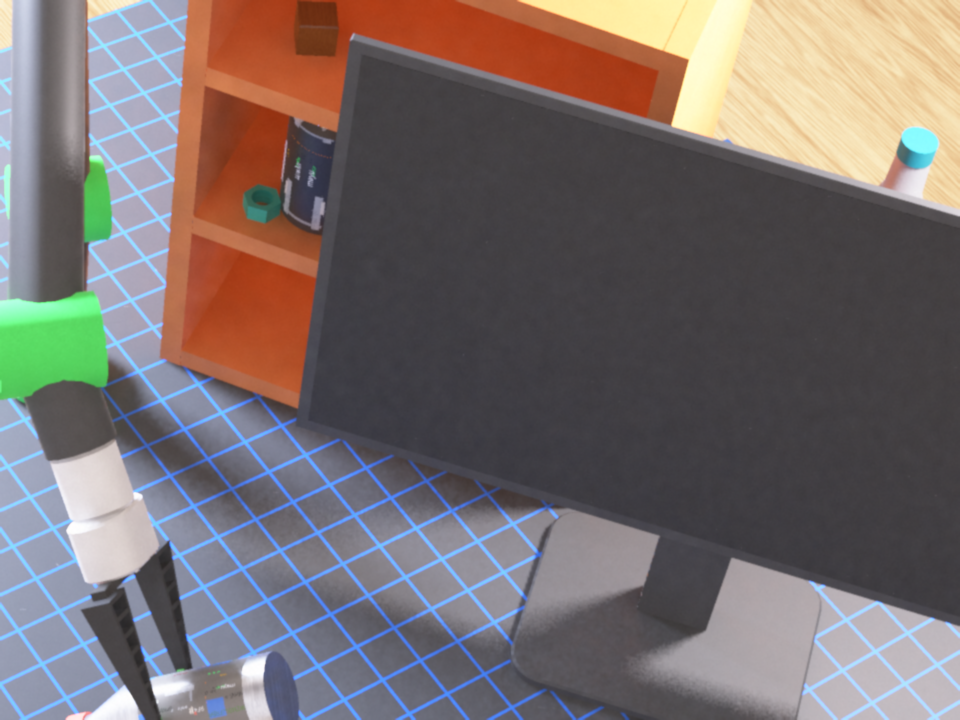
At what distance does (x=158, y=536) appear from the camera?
201.0 cm

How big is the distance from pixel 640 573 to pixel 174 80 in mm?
650

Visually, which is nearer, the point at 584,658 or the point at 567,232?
the point at 567,232

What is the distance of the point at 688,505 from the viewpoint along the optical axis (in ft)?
6.23

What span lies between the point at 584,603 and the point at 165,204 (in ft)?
1.72

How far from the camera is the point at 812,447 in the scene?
1.82 m

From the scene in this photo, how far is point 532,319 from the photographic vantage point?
1.81m

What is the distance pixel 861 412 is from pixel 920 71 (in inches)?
85.72

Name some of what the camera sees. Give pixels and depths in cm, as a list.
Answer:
- monitor (645, 373): 181.5 cm
- block (316, 28): 189.0 cm

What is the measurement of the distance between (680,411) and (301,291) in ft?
1.50

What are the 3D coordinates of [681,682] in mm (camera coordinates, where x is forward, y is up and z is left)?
(1977, -242, -151)

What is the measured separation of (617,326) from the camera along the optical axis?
70.45 inches

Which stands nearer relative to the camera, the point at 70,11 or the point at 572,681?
the point at 70,11

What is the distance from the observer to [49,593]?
1961 millimetres

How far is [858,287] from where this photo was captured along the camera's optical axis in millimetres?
1706

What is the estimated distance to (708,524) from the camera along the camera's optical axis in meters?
1.91

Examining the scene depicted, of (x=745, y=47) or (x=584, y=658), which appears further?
(x=745, y=47)

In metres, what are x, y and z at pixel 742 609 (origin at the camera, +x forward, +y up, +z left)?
(2.031, -0.192, -0.202)
